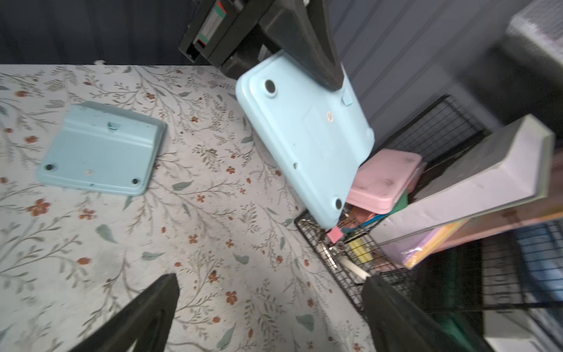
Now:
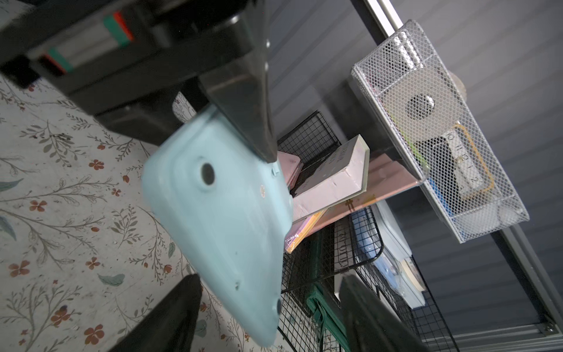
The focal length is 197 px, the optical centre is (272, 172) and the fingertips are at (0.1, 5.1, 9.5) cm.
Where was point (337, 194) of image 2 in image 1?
[485, 199]
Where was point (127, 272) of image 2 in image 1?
[250, 255]
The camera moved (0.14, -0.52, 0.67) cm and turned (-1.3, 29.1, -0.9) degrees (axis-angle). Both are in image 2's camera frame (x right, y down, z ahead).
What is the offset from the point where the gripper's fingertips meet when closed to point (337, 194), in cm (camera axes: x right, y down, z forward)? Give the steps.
Match in image 1: (485, 199)
Lens distortion: small
Corrected for the turn = (485, 199) rotated by (1.3, -29.1, 0.9) degrees = (336, 189)
Disparity in y = 189 − 194 = -5 px, too small to triangulate
Depth by eye ≈ 31.1 cm
Right of the camera ≈ 10.2 cm
Down from the camera ≈ 3.2 cm
Offset = (right, down, depth) − fingertips = (10.2, 3.2, 31.1) − (0.1, 5.1, 9.5) = (10.1, -1.9, 21.6) cm
Is that point where the fingertips would close? no
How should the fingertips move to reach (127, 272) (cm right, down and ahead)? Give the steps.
Match in image 1: (250, 255)
Lens distortion: small
Corrected for the turn = (250, 255) rotated by (1.3, -29.1, 0.9) degrees = (131, 266)
Disparity in y = 266 − 272 = -6 px, too small to triangulate
Depth by eye ≈ 25.1 cm
Right of the camera ≈ -18.5 cm
Down from the camera ≈ 11.9 cm
Offset = (right, down, depth) − fingertips = (-18.5, 11.9, 25.1) − (0.1, 5.1, 9.5) = (-18.6, 6.8, 15.6) cm
Is that point where the fingertips would close? no
